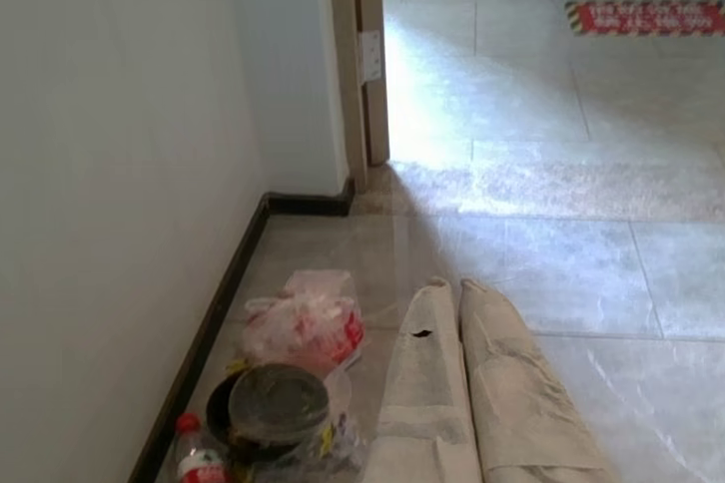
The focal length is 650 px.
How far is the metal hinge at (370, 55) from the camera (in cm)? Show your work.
True size ≈ 9.6 cm
Edges: (369, 31), (371, 79)
Apparent size = sqrt((371 - 369)^2 + (79 - 31)^2) = 48 px
Distance = focal length * true size / apparent size = 650 * 9.6 / 48 = 130.0 cm
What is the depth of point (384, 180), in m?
1.520
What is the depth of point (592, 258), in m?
1.263
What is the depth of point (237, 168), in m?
1.220
